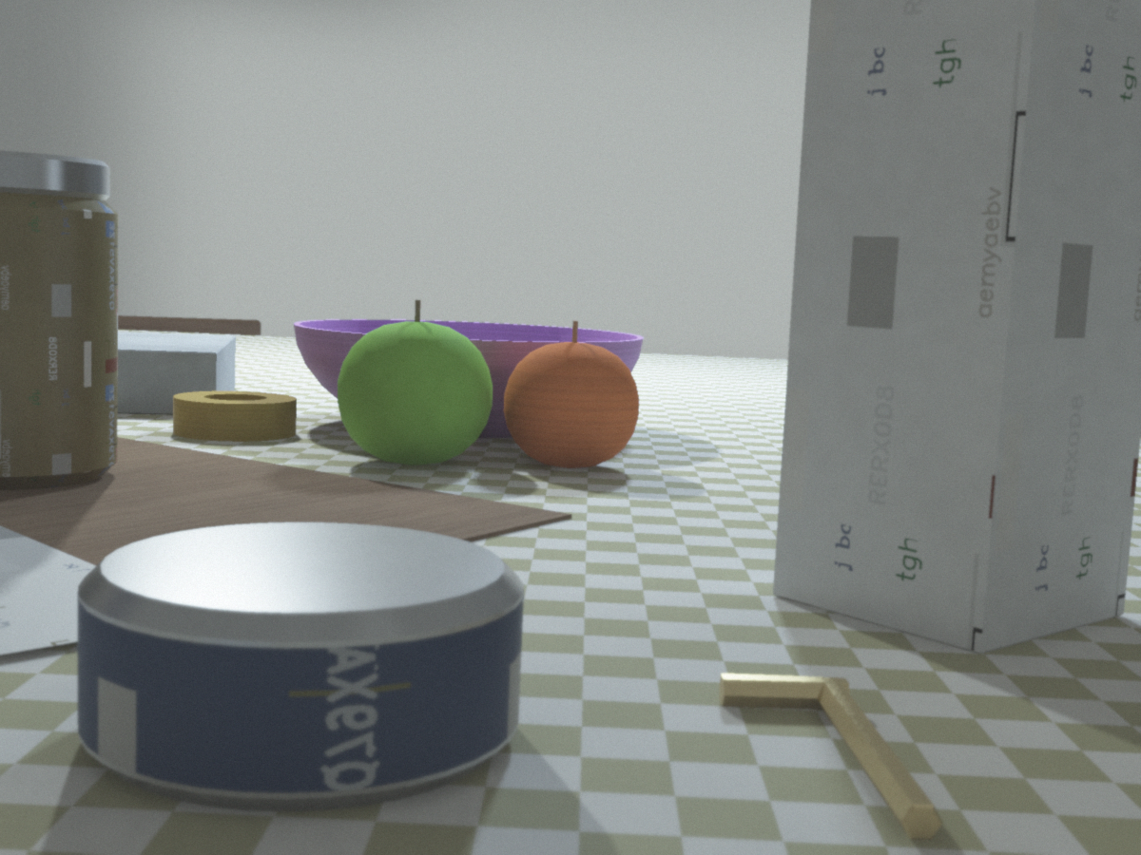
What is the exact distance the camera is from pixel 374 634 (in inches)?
8.84

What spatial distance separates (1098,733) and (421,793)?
148mm

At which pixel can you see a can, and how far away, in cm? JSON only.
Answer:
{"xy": [298, 663], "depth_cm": 22.1}

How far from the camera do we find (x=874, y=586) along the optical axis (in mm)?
367

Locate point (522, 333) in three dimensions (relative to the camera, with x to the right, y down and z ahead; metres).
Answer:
(-0.030, -0.059, 0.844)

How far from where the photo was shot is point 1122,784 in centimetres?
25.8

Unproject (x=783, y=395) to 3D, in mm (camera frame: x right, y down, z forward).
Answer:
(168, -25, 1054)

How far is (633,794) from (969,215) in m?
0.179

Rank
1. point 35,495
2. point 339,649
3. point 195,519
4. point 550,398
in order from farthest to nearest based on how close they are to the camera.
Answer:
point 550,398, point 35,495, point 195,519, point 339,649

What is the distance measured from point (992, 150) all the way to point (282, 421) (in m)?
0.435

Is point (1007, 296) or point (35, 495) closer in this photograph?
point (1007, 296)

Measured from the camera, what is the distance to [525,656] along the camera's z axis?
1.061 ft

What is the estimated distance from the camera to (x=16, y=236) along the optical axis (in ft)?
1.590

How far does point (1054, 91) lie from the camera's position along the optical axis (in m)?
0.333

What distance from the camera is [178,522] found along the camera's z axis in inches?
17.96

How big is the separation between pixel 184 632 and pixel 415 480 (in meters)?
0.353

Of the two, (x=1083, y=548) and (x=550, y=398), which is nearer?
(x=1083, y=548)

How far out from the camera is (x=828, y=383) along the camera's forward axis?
1.232 ft
